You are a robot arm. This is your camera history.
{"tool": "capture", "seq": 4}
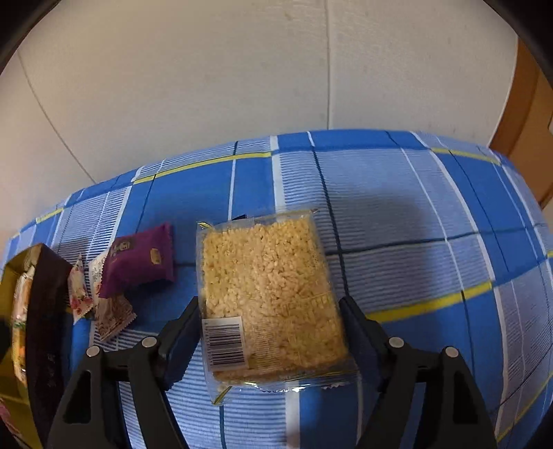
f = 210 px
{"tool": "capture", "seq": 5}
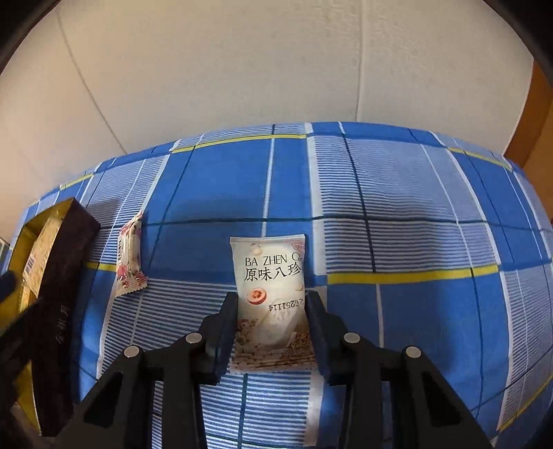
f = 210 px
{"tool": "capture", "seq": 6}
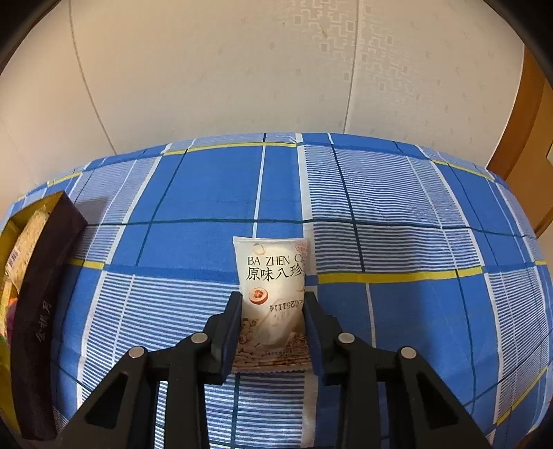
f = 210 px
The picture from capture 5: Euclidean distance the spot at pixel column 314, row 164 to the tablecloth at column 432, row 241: 12.4 centimetres
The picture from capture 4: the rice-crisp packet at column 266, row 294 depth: 10.7 centimetres
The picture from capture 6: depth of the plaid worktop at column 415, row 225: 15.7 centimetres
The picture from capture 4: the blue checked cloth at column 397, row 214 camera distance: 14.6 centimetres
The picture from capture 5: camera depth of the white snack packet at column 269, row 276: 13.5 centimetres
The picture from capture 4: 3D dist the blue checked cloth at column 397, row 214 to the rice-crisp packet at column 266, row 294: 11.9 centimetres
